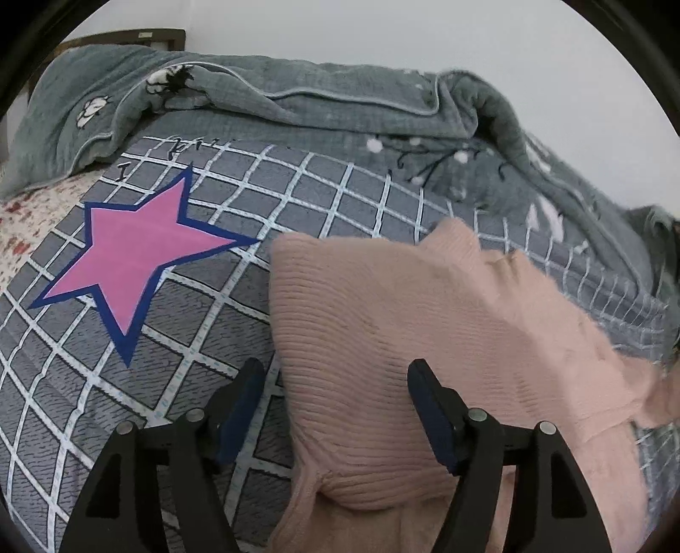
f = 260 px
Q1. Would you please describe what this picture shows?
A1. Two black gripper fingers are in front of a pink ribbed garment lying on grey bedding with a white grid pattern, with a pink star outlined in blue on the left and a fluffy grey blanket behind.

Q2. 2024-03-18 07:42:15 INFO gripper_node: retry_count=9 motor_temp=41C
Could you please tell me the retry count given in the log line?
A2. The retry count is 9.

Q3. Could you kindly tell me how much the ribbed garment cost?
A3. I can't tell its price from a photo.

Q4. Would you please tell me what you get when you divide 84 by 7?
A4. Dividing 84 by 7 gives 12.

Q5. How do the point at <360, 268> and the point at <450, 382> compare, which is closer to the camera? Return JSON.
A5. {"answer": "point at <450, 382>"}

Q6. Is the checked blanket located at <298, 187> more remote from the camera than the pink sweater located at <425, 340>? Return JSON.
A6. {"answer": true}

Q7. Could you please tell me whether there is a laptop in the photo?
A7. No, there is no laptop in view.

